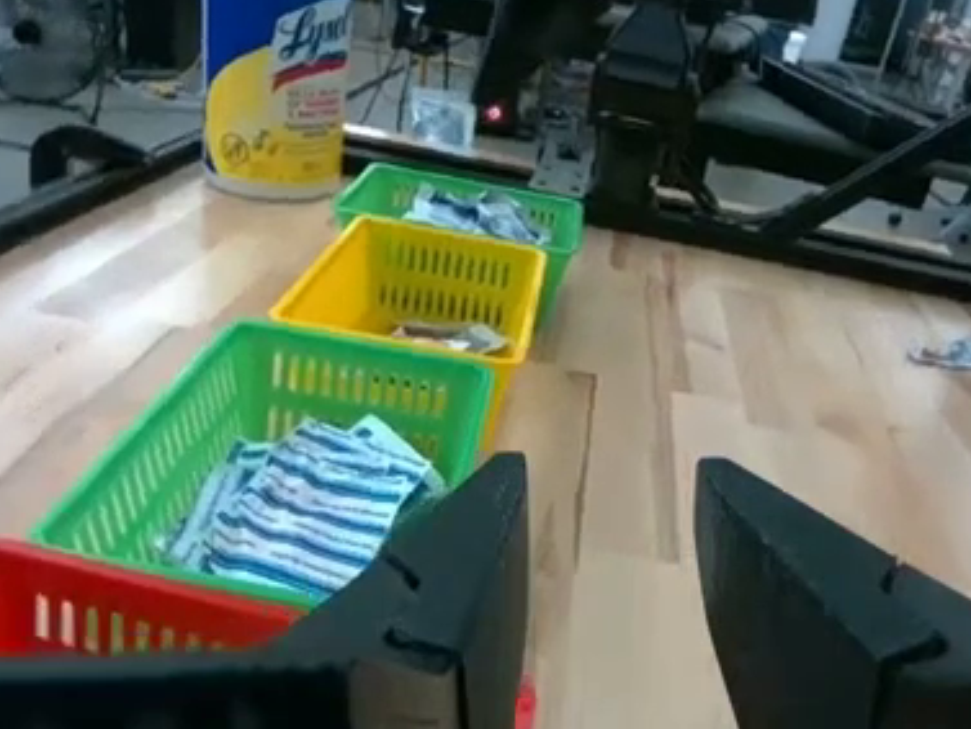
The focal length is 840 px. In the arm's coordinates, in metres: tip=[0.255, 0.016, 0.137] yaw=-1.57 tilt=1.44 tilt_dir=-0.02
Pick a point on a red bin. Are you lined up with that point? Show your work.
Red bin: at (24, 609)
Going straight down, the gripper lands: below the image
Gap right in the image: about -0.136 m
Gap up in the image: about 0.079 m
Image right, in the arm's axes = (cos(yaw), sin(yaw)) = (cos(-1.57), sin(-1.57)) = (0.001, -1.000)
Image up, in the arm's axes = (-sin(yaw), cos(yaw)) = (1.000, 0.001)
Move = gap right * image right + gap up * image up = -0.136 * (0.001, -1.000) + 0.079 * (1.000, 0.001) = (0.079, 0.136) m
Target = tip + move = (0.255, 0.016) + (0.079, 0.136) = (0.334, 0.152) m
Length of the move = sqrt(0.079^2 + 0.136^2) = 0.157 m
Lined up (within 0.02 m)? 0.157 >= 0.02, so no
